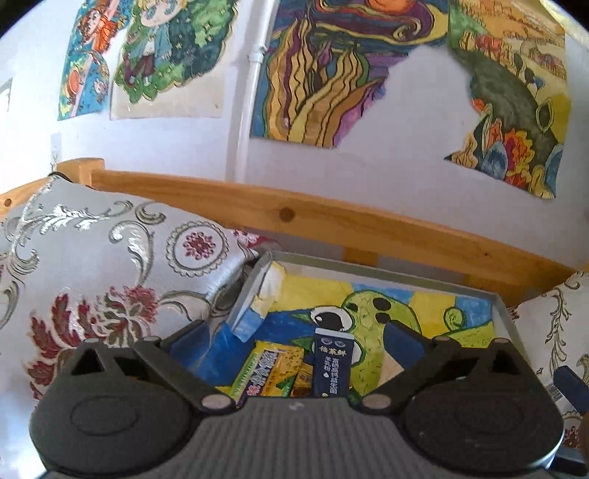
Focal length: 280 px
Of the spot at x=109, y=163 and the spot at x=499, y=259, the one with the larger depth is the spot at x=109, y=163.
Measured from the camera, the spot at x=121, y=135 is 16 inches away.
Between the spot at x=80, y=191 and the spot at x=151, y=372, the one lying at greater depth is the spot at x=80, y=191.
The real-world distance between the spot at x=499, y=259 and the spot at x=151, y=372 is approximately 16 inches.
